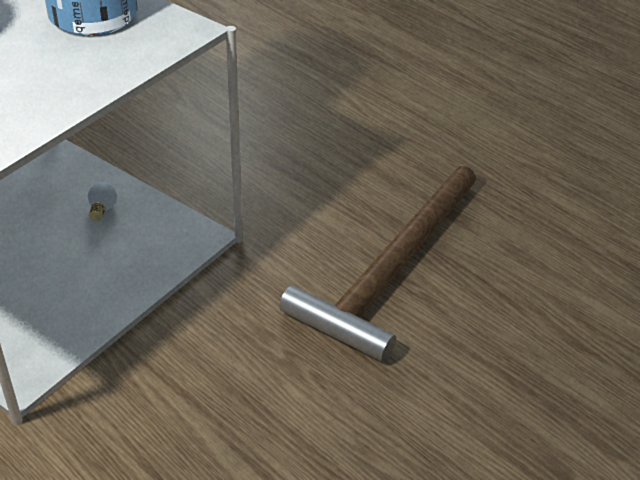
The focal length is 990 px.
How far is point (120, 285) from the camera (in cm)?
94.2
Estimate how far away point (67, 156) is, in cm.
108.5
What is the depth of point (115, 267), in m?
0.96
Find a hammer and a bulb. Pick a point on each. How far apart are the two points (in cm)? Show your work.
Hammer: at (377, 277), depth ≈ 93.6 cm
Bulb: at (101, 199), depth ≈ 99.8 cm
Gap in the image plane ≈ 28.5 cm
Depth gap = 99.8 - 93.6 = 6.2 cm
Total distance = √(gap in the image plane² + depth gap²) = √(28.5² + 6.2²) = 29.2 cm
